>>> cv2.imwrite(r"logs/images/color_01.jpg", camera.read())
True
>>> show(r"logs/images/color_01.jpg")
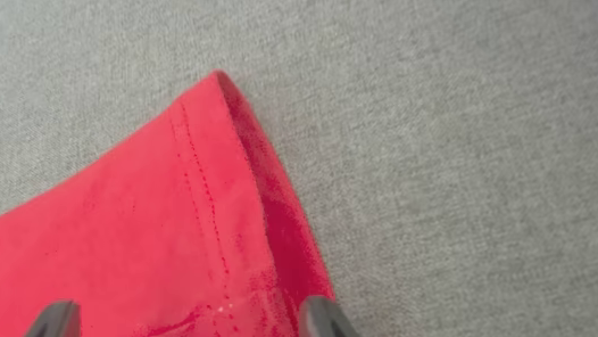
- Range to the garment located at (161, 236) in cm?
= 13.0
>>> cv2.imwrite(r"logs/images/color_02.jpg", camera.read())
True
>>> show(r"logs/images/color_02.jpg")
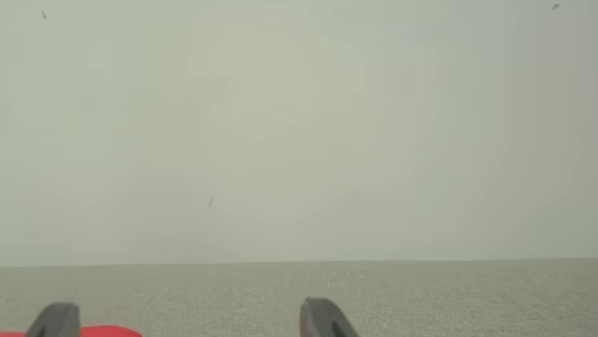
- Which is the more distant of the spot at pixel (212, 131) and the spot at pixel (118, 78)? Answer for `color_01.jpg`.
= spot at pixel (118, 78)
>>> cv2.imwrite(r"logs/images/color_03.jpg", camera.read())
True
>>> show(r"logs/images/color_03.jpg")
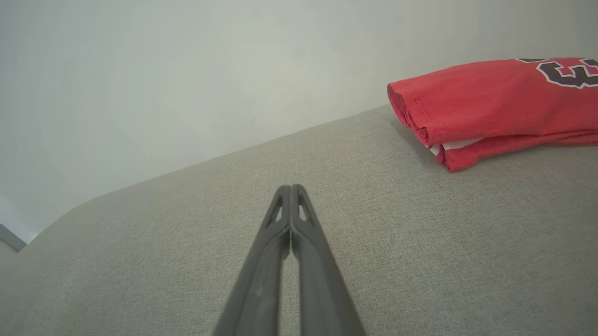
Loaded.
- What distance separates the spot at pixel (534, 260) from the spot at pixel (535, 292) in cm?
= 2.2
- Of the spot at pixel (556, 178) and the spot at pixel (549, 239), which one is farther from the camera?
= spot at pixel (556, 178)
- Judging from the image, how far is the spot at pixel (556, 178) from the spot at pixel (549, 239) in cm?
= 7.1
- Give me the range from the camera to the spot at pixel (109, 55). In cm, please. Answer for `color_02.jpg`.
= 53.9
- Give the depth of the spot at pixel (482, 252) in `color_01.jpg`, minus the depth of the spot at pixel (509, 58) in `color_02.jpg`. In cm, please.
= -43.6
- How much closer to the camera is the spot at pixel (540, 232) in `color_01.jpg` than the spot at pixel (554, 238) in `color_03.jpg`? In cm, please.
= 2.5
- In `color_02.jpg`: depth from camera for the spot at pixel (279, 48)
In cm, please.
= 54.4
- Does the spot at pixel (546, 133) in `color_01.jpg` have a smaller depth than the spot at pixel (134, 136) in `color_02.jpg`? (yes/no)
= yes
